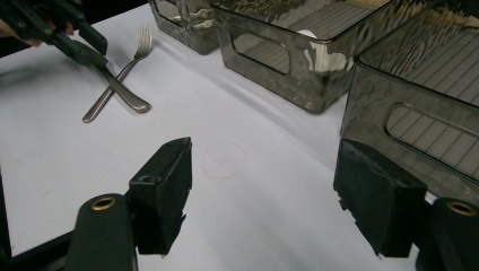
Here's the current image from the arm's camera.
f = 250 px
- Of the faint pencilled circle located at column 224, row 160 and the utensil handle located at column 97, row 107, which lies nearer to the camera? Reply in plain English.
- Out of the faint pencilled circle located at column 224, row 160 and the utensil handle located at column 97, row 107, closest to the camera is the faint pencilled circle.
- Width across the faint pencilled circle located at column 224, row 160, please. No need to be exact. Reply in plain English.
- The width of the faint pencilled circle located at column 224, row 160 is 4 cm.
